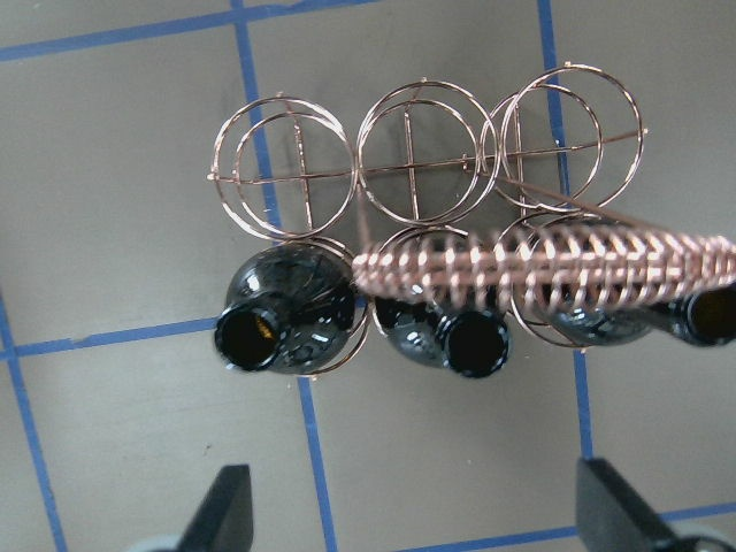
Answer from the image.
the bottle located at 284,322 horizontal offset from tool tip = Left: 4.3 centimeters
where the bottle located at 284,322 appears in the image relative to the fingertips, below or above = Above
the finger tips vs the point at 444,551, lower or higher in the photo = Higher
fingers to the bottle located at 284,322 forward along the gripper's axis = 3.5 centimeters
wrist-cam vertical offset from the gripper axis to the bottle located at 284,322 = Up: 3.9 centimeters
